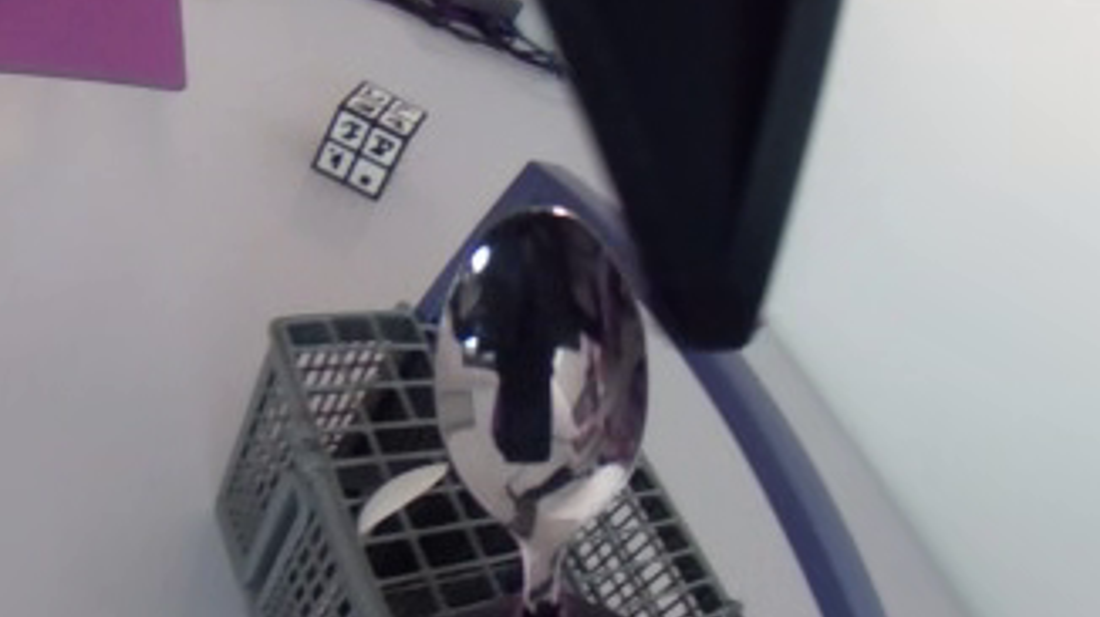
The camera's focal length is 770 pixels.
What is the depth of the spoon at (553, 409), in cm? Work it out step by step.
True size ~ 2.6 cm
Opposite edges: (440, 409), (642, 409)
Size in the image = 642 - 440 = 202 px
Depth = focal length * true size / size in the image = 770 * 2.6 / 202 = 9.9 cm
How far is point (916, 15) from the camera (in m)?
0.643
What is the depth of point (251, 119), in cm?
55.7
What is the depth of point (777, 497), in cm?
18.9
